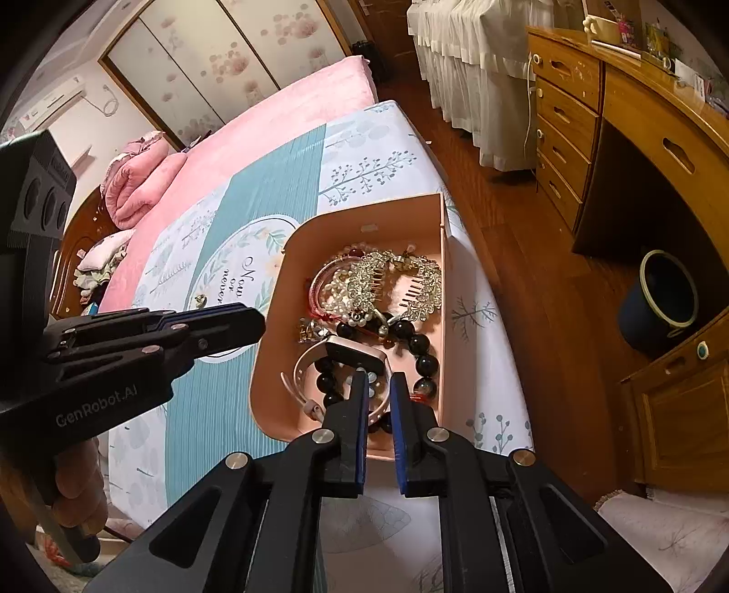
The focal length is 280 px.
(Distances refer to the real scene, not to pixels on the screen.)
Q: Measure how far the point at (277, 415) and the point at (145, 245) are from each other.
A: Close to 1.399m.
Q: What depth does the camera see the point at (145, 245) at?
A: The point at (145, 245) sits about 0.991m away.
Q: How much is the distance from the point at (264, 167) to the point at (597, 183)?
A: The distance is about 0.852m.
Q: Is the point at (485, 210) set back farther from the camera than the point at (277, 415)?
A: yes
